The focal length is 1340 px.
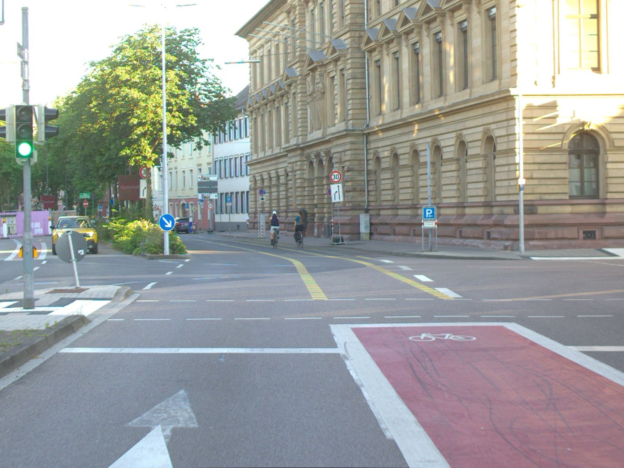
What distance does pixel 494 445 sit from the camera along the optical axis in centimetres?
889

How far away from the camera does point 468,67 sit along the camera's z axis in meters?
55.1

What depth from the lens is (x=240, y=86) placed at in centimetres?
5748

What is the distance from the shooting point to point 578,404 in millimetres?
10772

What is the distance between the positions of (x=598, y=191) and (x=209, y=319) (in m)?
32.5

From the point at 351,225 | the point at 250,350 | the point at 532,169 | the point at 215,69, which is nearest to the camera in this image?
the point at 250,350

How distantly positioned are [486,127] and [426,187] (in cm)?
955

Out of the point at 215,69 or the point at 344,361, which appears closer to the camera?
the point at 344,361

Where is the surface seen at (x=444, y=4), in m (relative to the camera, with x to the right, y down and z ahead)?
(5.57, -9.62, 56.46)

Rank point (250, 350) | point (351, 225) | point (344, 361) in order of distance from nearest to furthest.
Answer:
1. point (344, 361)
2. point (250, 350)
3. point (351, 225)

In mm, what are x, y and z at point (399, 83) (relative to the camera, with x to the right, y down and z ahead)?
(4336, -7409, 66151)

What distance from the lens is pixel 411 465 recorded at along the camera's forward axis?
8145 millimetres

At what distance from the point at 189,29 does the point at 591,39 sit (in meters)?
19.1

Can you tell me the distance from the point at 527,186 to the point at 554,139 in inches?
77.2

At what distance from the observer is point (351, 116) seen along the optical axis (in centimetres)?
7234

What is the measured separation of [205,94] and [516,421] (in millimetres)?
49279

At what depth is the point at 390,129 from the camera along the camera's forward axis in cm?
6705

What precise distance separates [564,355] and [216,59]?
4736cm

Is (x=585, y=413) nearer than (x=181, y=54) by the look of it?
Yes

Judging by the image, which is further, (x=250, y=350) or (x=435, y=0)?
(x=435, y=0)

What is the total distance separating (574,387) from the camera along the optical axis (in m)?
11.8

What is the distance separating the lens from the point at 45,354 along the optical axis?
14.0 meters

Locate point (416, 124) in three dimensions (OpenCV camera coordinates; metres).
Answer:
(4.90, -5.08, 62.62)
